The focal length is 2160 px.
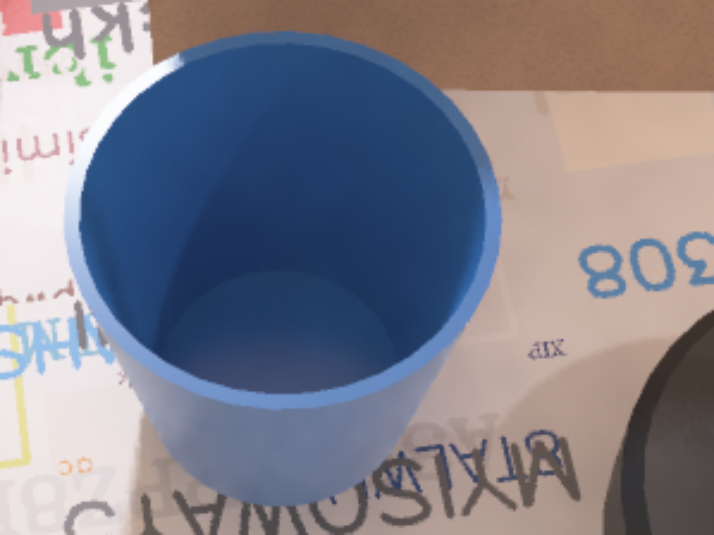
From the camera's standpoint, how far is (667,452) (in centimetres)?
43.5

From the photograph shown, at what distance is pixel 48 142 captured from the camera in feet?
1.658

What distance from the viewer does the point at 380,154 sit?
44.7cm

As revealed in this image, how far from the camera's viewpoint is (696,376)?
0.443 metres

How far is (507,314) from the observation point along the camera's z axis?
0.488 m

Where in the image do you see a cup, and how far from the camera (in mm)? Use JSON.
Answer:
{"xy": [282, 254], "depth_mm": 482}
